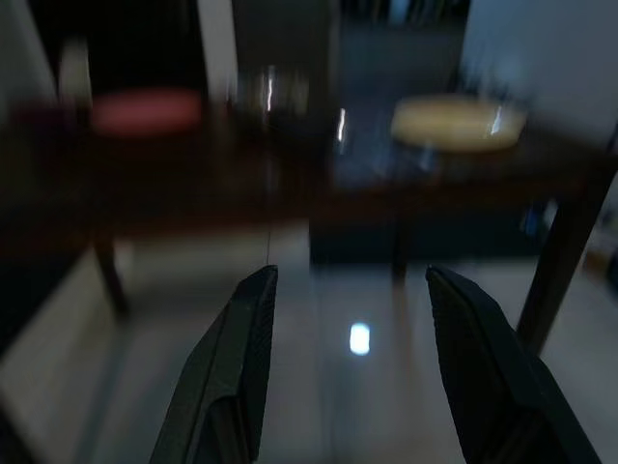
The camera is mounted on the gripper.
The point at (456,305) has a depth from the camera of 9 centimeters.
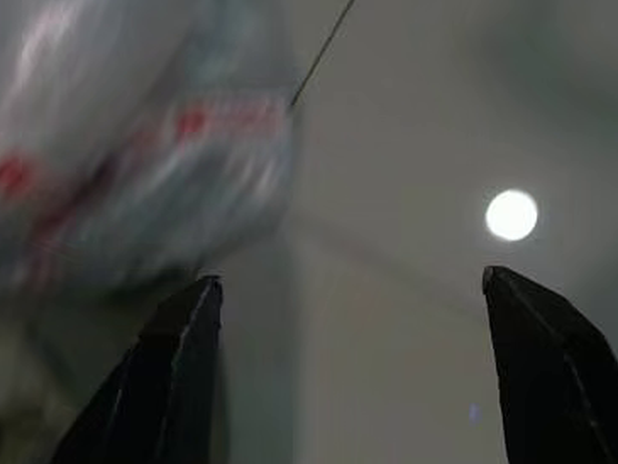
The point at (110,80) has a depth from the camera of 52 centimeters.
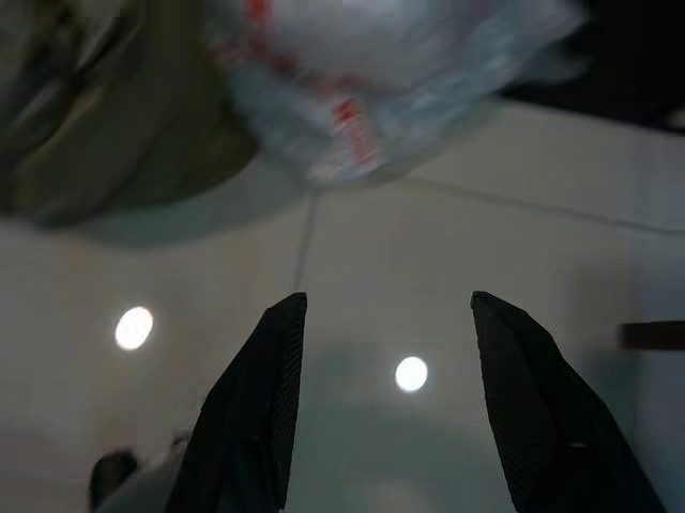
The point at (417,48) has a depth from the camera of 50 centimeters.
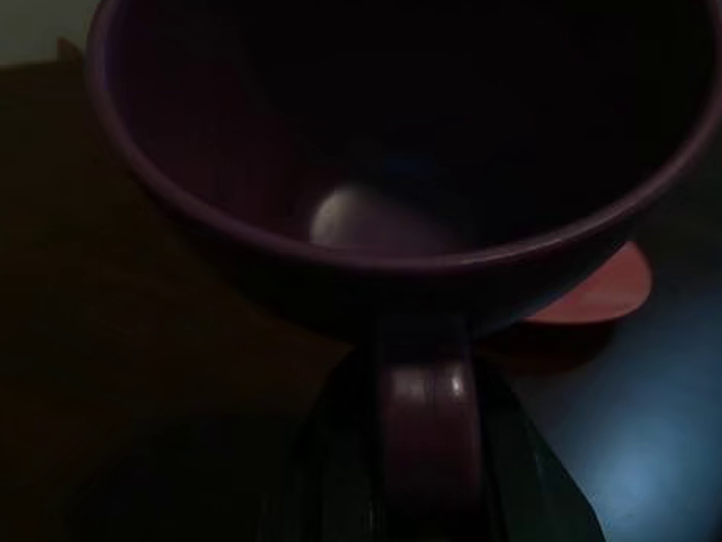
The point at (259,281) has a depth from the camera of 8 centimeters.
